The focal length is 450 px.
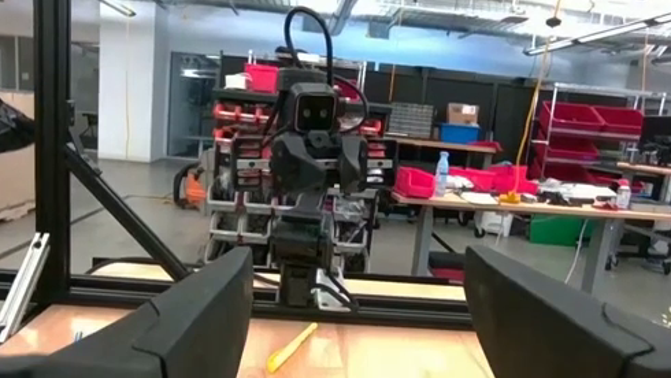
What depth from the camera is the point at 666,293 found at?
11.199ft

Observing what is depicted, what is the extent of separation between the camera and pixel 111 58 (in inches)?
196.98

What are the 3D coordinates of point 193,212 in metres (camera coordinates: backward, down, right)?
(-3.892, 0.213, -1.272)

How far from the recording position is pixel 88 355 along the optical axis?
0.179 ft

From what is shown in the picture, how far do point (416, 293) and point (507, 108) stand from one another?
176.33 inches

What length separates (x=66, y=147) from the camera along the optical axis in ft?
1.910

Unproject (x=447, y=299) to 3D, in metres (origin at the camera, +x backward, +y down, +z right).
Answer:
(-0.760, 0.187, 0.188)

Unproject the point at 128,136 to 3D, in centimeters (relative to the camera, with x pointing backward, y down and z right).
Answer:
(-512.7, -63.0, -247.6)

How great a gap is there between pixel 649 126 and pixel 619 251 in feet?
3.707

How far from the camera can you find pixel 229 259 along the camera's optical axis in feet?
0.307

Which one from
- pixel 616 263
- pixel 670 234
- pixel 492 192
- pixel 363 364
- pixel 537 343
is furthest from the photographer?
pixel 616 263

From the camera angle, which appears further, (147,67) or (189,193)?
(147,67)

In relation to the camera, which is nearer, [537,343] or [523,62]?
[537,343]

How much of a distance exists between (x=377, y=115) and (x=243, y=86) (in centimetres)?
72.6

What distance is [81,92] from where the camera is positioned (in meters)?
5.005

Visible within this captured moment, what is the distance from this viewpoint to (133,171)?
4874mm

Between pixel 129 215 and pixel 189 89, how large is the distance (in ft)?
16.291

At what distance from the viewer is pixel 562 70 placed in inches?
205.45

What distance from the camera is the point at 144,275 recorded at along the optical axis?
73.2cm

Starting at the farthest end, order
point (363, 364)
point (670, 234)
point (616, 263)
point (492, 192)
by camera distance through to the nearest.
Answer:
point (616, 263)
point (670, 234)
point (492, 192)
point (363, 364)

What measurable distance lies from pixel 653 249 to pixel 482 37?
2793mm

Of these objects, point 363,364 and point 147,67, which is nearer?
point 363,364

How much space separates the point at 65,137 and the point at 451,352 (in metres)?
0.606
